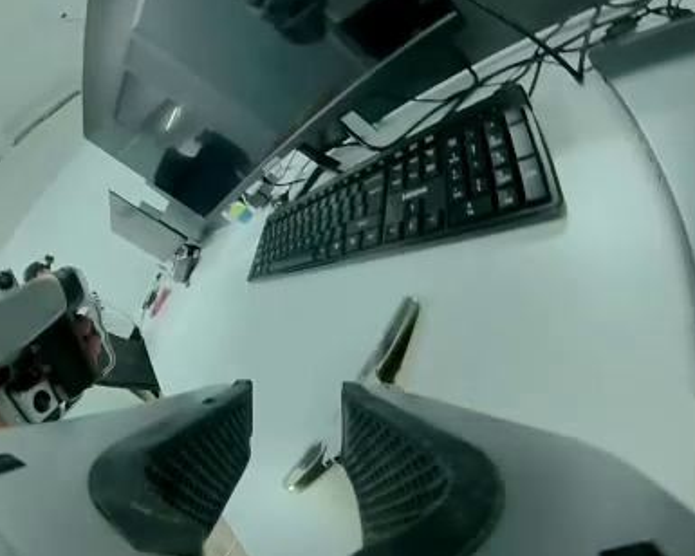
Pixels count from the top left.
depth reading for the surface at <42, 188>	183.2 centimeters
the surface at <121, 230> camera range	109.5 centimeters
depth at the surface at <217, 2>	17.8 centimeters
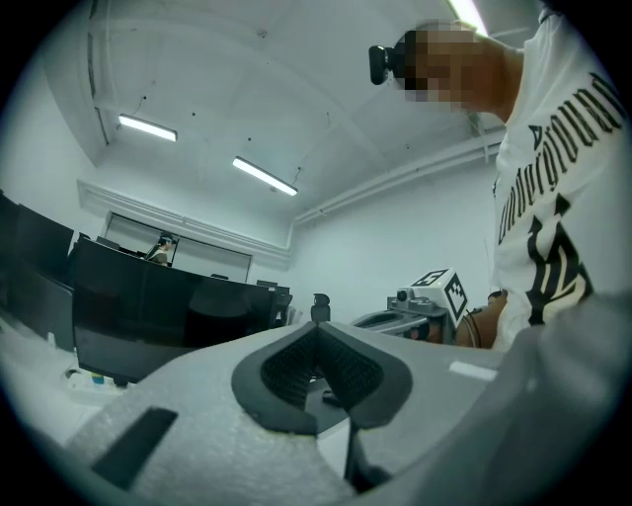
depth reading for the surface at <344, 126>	173.7 centimeters
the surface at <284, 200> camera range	372.0 centimeters
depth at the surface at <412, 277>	177.4 centimeters
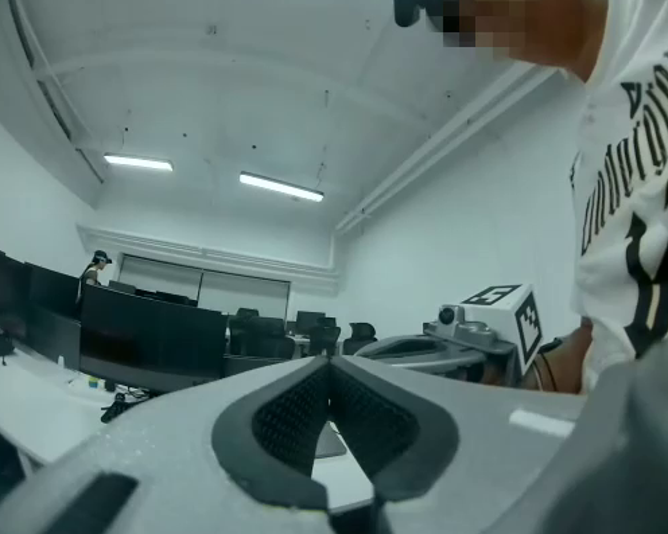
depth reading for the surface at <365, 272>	347.7 centimeters
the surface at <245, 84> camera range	161.9 centimeters
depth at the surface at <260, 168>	300.1 centimeters
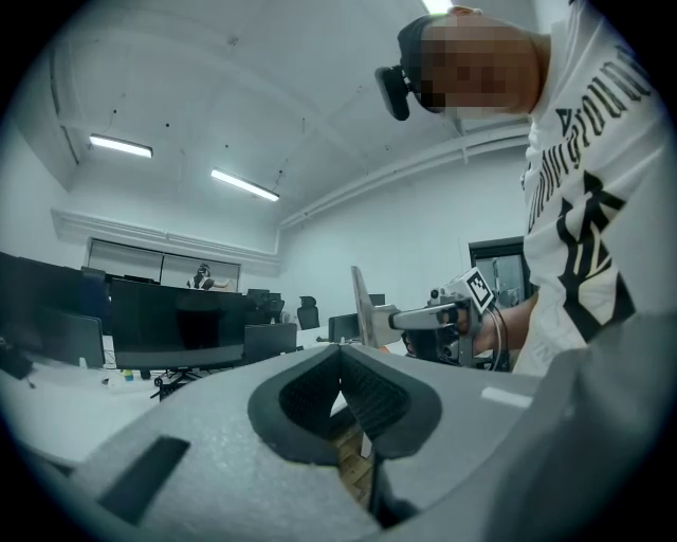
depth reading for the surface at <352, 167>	259.3 centimeters
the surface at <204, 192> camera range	277.8 centimeters
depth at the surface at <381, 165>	248.8 centimeters
